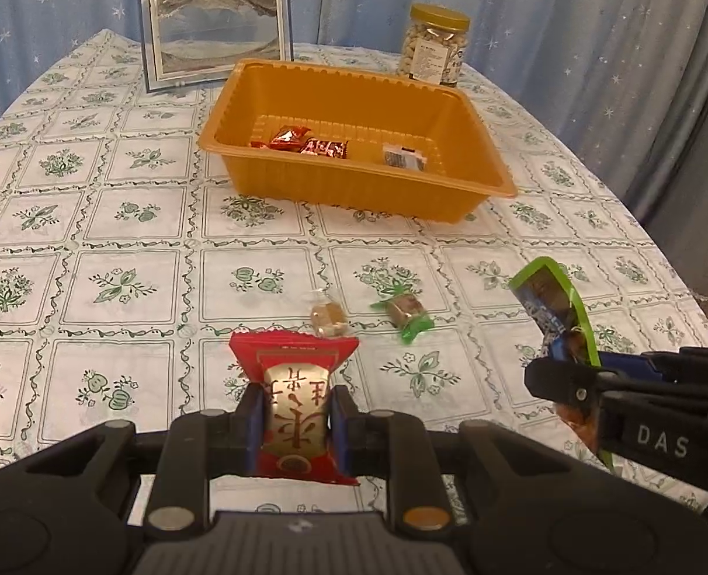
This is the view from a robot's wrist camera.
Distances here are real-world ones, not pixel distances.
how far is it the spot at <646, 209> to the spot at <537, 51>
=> 71.7 centimeters
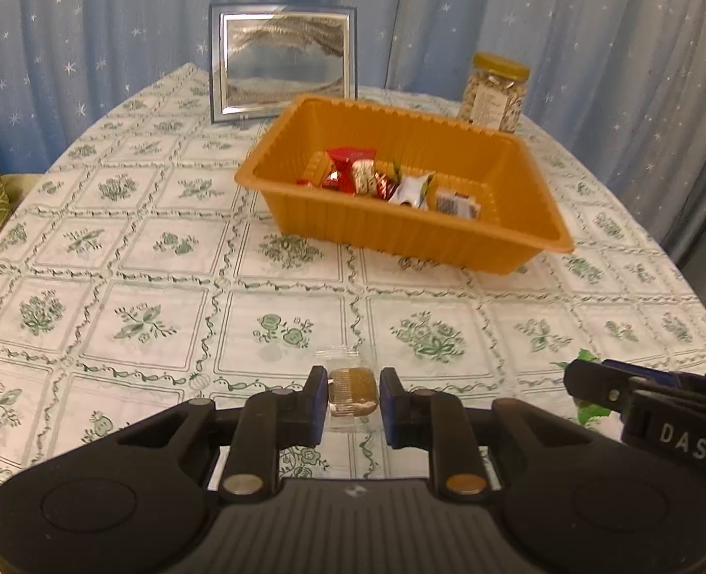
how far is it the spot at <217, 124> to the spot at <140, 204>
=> 19.0 centimeters
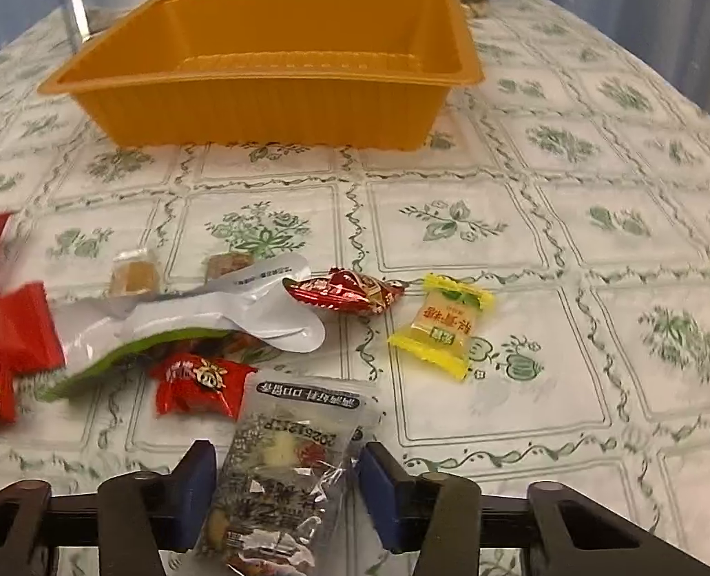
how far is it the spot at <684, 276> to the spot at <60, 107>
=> 48.6 centimeters
